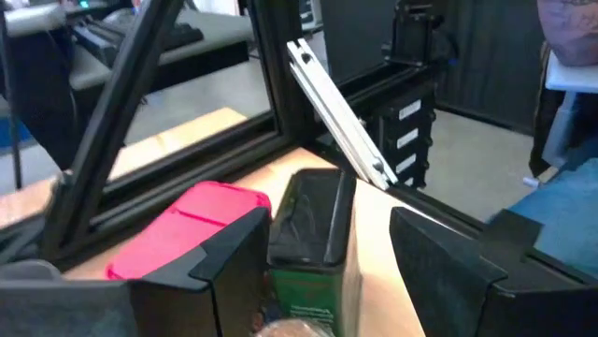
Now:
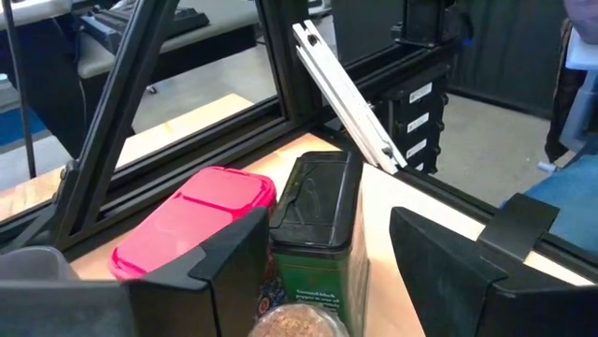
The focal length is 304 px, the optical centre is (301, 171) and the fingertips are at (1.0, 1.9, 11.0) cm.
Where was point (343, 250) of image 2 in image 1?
[337, 266]
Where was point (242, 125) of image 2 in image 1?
[235, 139]
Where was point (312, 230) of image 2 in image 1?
[308, 246]
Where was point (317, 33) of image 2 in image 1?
[310, 51]
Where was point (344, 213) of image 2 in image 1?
[338, 230]
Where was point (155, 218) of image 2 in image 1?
[149, 232]
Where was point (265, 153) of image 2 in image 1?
[259, 168]
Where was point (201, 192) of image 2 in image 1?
[196, 207]
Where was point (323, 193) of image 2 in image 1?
[318, 210]
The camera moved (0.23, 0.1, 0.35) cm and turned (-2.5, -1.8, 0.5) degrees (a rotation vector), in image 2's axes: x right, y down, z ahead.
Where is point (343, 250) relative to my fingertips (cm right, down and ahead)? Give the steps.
Match in image 1: (337, 266)
Lens distortion: small
With the camera's turn undone = (337, 266) rotated by (2.5, 1.8, -0.5) degrees = (347, 252)
Disparity in x = 347 − 343 = 4 px, too small to triangulate
Estimated depth ≈ 10.2 cm
Right of the camera = (x − centre x) × depth ÷ focal length = (343 − 301) × 10.2 ÷ 304 = 1.4 cm
Down from the camera = (y − centre y) × depth ÷ focal length = (250 − 171) × 10.2 ÷ 304 = 2.7 cm
Offset = (right, down, depth) − fingertips = (1.4, 2.7, 10.2) − (1.0, 1.9, 11.0) = (0.4, 0.8, -0.8) cm
Would closing now pinch that exact spot? yes
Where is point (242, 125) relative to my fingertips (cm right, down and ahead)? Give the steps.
Match in image 1: (235, 139)
Lens distortion: small
With the camera's turn undone = (235, 139) rotated by (2.5, 1.8, -0.5) degrees = (244, 126)
Disparity in x = 244 − 242 = 2 px, too small to triangulate
Estimated depth ≈ 33.5 cm
Right of the camera = (x − centre x) × depth ÷ focal length = (242 − 301) × 33.5 ÷ 304 = -6.5 cm
Down from the camera = (y − centre y) × depth ÷ focal length = (125 − 171) × 33.5 ÷ 304 = -5.1 cm
Offset = (right, down, depth) − fingertips = (-6.5, -5.1, 33.5) − (1.0, 1.9, 11.0) = (-7.5, -7.0, 22.5) cm
Would closing now pinch that exact spot? no
